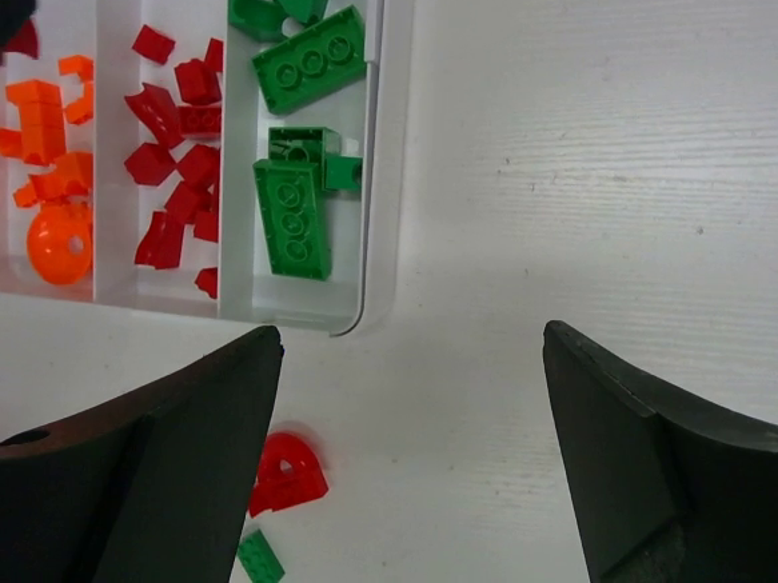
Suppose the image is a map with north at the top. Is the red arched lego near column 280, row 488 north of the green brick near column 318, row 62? no
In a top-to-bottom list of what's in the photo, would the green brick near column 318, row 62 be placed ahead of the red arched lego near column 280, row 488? yes
